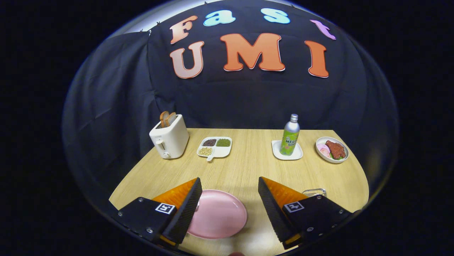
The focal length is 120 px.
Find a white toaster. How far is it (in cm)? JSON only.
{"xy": [169, 137], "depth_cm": 42.4}
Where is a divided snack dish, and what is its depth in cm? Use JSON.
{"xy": [220, 151], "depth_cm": 50.7}
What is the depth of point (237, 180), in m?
0.371
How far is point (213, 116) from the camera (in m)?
0.815
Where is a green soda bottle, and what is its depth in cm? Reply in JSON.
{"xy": [292, 126], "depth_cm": 37.7}
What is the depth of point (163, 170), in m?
0.421
